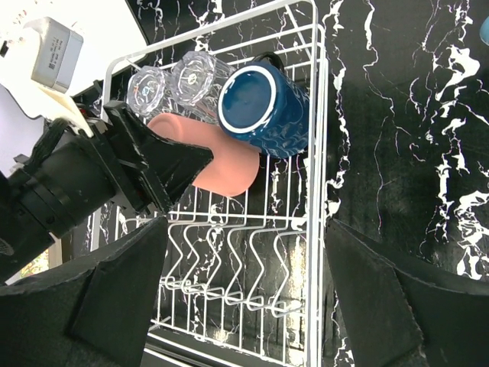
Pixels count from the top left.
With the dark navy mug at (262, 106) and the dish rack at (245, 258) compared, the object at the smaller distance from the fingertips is the dark navy mug.
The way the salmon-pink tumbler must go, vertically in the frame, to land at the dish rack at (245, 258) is down.
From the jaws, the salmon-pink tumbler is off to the left as seen in the photo.
